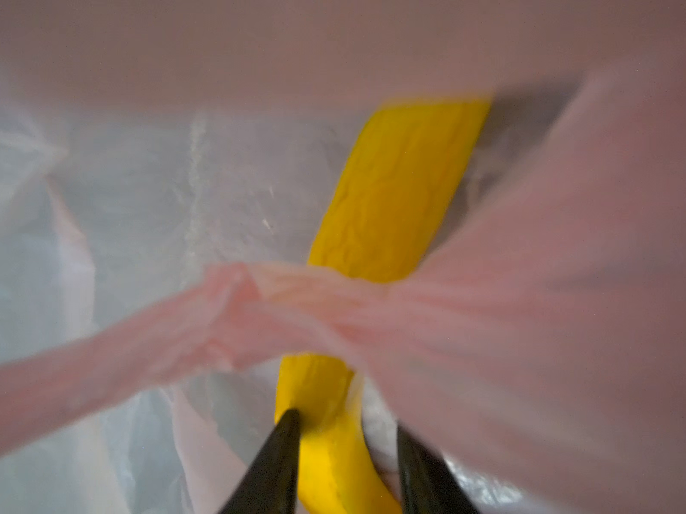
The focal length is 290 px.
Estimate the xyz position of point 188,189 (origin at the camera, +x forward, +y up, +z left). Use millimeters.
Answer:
(129, 28, 68)

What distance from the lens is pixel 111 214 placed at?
16.5cm

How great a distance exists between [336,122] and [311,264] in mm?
45

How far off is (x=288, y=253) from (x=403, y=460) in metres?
0.07

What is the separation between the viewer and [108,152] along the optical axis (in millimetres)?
146

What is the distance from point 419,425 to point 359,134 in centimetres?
11.5

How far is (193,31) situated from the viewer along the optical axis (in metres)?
0.10

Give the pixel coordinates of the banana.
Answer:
(397,191)

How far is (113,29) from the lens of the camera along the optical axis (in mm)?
117

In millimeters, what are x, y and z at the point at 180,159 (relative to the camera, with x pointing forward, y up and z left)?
(125, 39, 69)

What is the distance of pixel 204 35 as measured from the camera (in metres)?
0.10

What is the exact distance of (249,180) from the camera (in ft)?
0.36

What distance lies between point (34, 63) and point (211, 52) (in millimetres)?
124

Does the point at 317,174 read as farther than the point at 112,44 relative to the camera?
No

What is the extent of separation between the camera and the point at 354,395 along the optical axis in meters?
0.11

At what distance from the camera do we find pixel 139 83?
0.12 metres

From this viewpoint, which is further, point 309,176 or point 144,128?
point 144,128
